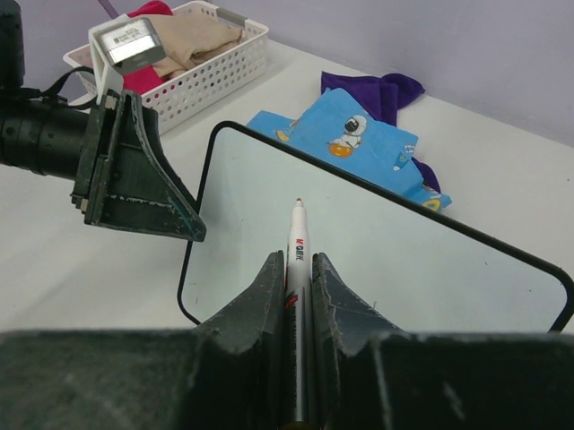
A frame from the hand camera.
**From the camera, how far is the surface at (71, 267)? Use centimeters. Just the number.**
48.1

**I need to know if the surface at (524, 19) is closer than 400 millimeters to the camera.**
No

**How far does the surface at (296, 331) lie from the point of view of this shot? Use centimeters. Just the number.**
10.6

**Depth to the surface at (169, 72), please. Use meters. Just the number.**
0.627

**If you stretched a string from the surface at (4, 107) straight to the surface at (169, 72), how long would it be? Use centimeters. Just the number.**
37.4

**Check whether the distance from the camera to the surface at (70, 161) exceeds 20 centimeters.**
Yes

